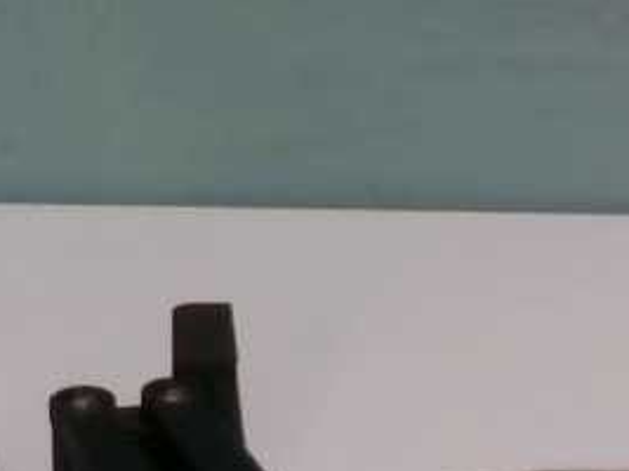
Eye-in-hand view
### Depth order question: does the spot at pixel (373, 340) come after the spot at pixel (448, 128) going away from the camera? Format: JSON
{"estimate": false}

### What depth would a depth sensor at the camera report for the spot at pixel (429, 304), in inches? Format: JSON
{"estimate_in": 16.7}

### Less than 9.6 inches between the lens and the spot at pixel (133, 257)? Format: JSON
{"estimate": false}

### What's the depth to the spot at pixel (408, 335), in inches? Format: JSON
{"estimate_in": 16.0}

### From where this photo was taken, how far away is the spot at pixel (408, 36), in inches? Format: JSON
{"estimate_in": 18.4}

### Less than 10 inches between the lens and the spot at pixel (100, 297)? Format: JSON
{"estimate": false}

